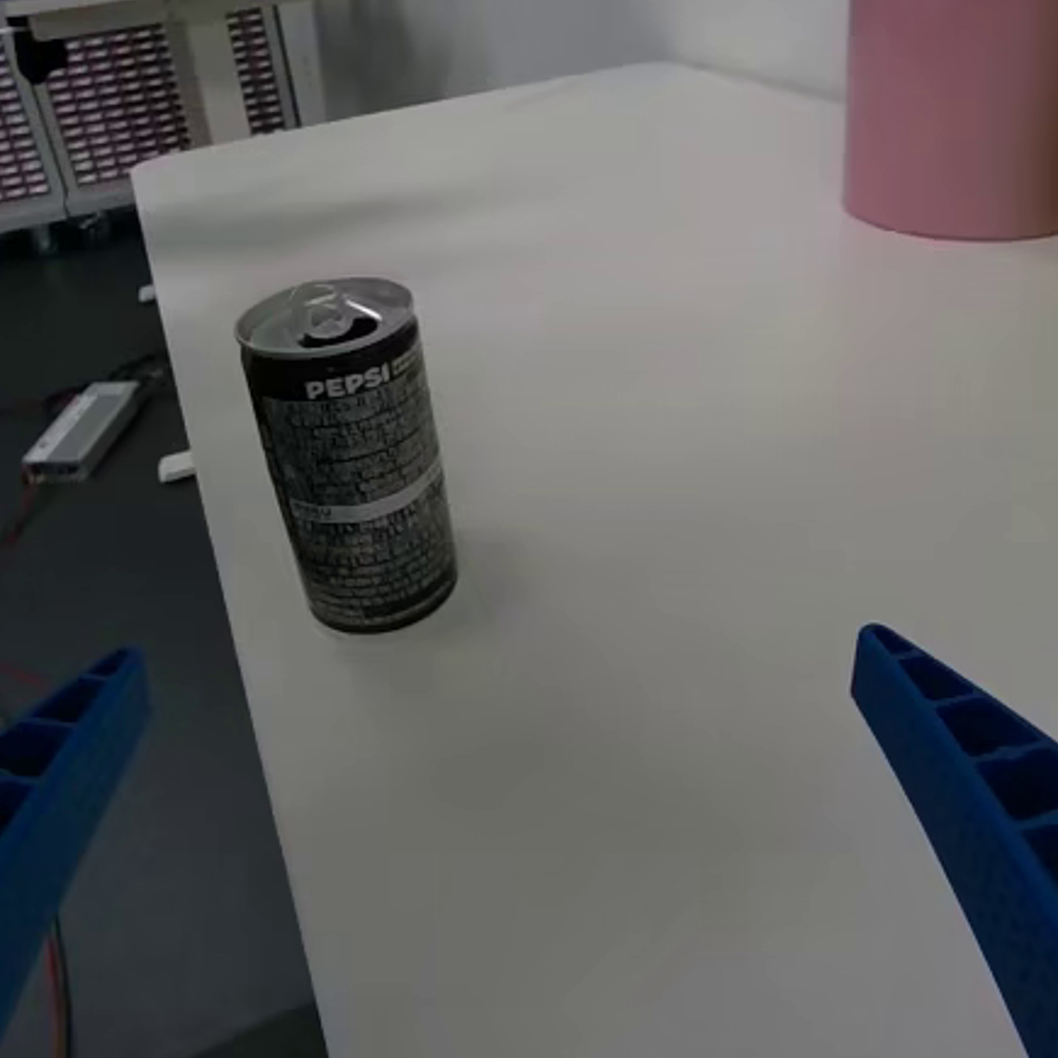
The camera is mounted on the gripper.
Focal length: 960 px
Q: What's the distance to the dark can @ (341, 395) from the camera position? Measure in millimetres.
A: About 261 millimetres from the camera.
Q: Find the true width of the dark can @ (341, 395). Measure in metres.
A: About 0.05 metres.
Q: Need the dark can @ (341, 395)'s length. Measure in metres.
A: I'd guess 0.11 metres.
